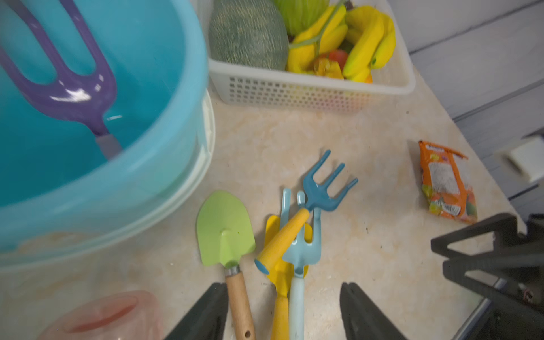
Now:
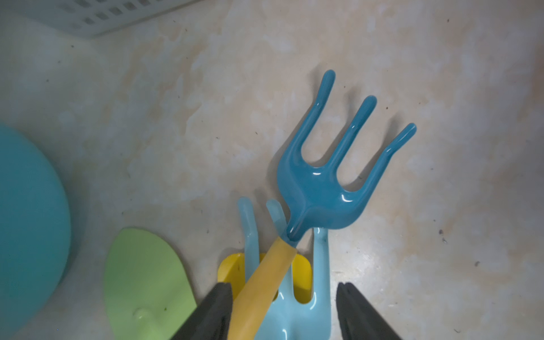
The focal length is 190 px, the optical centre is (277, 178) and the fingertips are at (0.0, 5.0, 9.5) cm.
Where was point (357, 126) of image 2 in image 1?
[336, 174]
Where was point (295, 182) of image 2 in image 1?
[309, 188]
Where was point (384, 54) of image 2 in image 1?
[347, 151]
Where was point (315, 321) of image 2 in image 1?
[313, 252]
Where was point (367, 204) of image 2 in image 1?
[338, 206]
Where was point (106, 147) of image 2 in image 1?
[220, 149]
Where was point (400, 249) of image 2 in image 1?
[350, 233]
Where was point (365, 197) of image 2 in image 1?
[337, 203]
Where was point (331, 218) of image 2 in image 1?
[323, 207]
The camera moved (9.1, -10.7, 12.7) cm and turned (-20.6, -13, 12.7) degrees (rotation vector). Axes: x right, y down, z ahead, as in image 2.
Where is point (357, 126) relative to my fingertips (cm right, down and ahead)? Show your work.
In image 1: (336, 174)
Lens distortion: small
With the camera's turn undone = (336, 174) rotated by (20.6, 13, -12.7) degrees = (385, 76)
Parallax in y = 76 - 126 = -50 px
Pixels from centre = 76 - 178 = -102 px
Depth = (focal length × move down - pixels from centre × move ahead) / parallax = (190 × (-10.7) - (-102) × 12.7) / (-50) = (-2033 - (-1295.4)) / (-50) = -737.6 / (-50) = 14.8 cm
Right of the camera ≈ 6.2 cm
Down from the camera ≈ -3.8 cm
Offset = (right, down, depth) - fingertips = (6.2, -3.8, 14.8) - (0.0, 5.0, 9.5) = (6.2, -8.8, 5.3) cm
Is that point where the fingertips would close? no
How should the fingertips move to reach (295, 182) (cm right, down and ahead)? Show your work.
In image 1: (309, 188)
Lens distortion: small
With the camera's turn undone = (309, 188) rotated by (20.6, 13, -12.7) degrees = (353, 102)
Parallax in y = 102 - 182 = -80 px
Pixels from centre = 102 - 178 = -76 px
Depth = (focal length × move down - pixels from centre × move ahead) / parallax = (190 × (-10.7) - (-76) × 12.7) / (-80) = (-2033 - (-965.2)) / (-80) = -1067.8 / (-80) = 13.3 cm
Right of the camera = (x - centre x) × depth / focal length = (295 - 277) × 13.3 / 190 = 1.3 cm
Down from the camera = (y - centre y) × depth / focal length = (182 - 178) × 13.3 / 190 = 0.3 cm
Offset = (right, down, depth) - fingertips = (1.3, 0.3, 13.3) - (0.0, 5.0, 9.5) = (1.3, -4.7, 3.8) cm
Is that point where the fingertips would close? no
